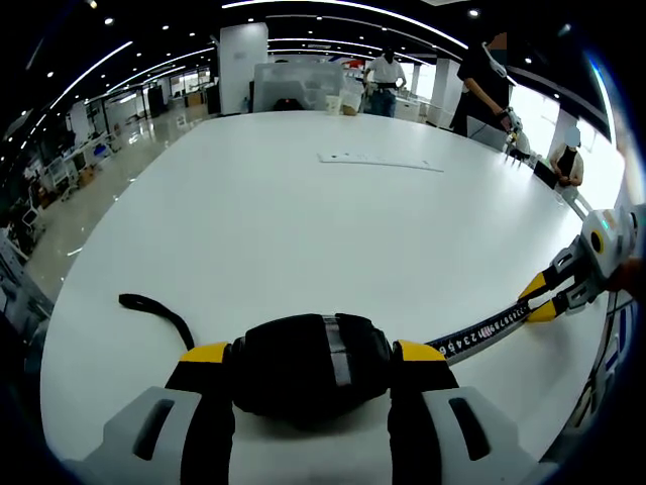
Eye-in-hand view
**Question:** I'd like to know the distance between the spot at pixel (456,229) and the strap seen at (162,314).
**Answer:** 385 mm

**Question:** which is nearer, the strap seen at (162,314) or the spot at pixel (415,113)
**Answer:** The strap seen at (162,314)

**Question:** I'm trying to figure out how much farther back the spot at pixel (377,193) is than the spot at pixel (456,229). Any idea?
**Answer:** 50 mm

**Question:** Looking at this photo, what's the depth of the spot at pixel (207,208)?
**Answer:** 276 mm

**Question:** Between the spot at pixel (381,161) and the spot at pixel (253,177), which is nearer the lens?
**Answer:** The spot at pixel (253,177)

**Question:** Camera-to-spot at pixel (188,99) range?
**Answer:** 3649 mm

